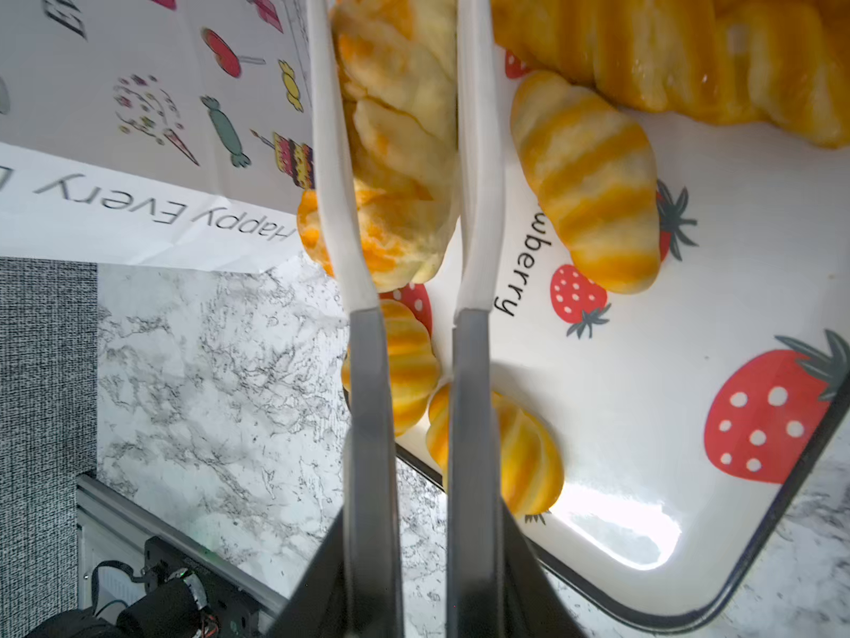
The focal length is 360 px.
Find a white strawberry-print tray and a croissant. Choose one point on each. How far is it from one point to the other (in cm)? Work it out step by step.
White strawberry-print tray: pixel (679, 384), depth: about 19.9 cm
Croissant: pixel (587, 160), depth: about 18.6 cm
Difference in the image plane: about 12.6 cm
Depth difference = 19.9 - 18.6 = 1.3 cm
Straight-line distance = sqrt(difference in the image plane^2 + depth difference^2) = sqrt(12.6^2 + 1.3^2) = 12.7 cm
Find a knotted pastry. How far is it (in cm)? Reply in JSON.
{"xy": [530, 459], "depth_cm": 20.3}
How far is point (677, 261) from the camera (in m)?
0.200
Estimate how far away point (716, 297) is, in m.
0.191
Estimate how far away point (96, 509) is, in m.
0.526
